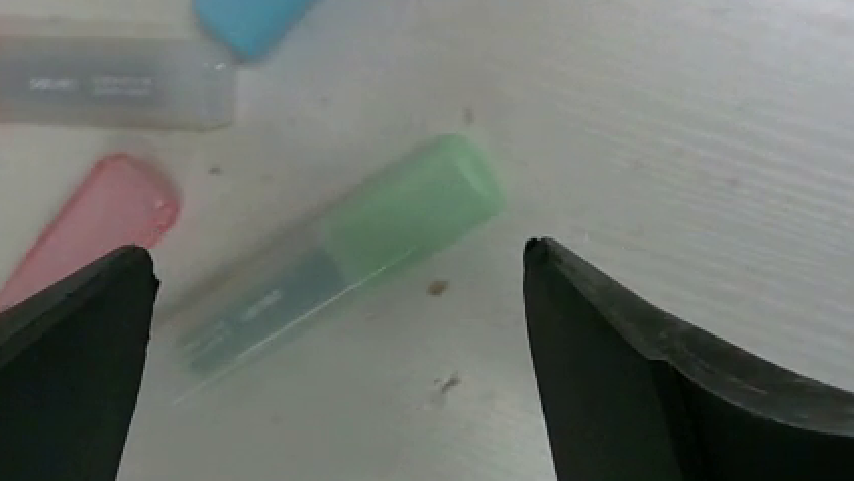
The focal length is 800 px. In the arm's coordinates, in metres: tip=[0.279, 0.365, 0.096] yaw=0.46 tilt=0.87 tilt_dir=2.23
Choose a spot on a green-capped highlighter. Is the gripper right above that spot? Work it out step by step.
Green-capped highlighter: pixel (330, 253)
Where the gripper would land: (397, 226)
Error right in the image ≈ -0.020 m
Error up in the image ≈ -0.009 m
Image right, in the arm's axes = (cos(yaw), sin(yaw)) = (cos(0.46), sin(0.46)) = (0.896, 0.444)
Image up, in the arm's axes = (-sin(yaw), cos(yaw)) = (-0.444, 0.896)
Move = error right · image right + error up · image up = -0.020 · (0.896, 0.444) + (-0.009) · (-0.444, 0.896) = (-0.014, -0.017) m
Goal = tip + move = (0.279, 0.365) + (-0.014, -0.017) = (0.265, 0.348) m
Length of the move = √((-0.014)² + (-0.017)²) = 0.022 m
Lined up (within 0.02 m)? 0.022 ≥ 0.02, so no
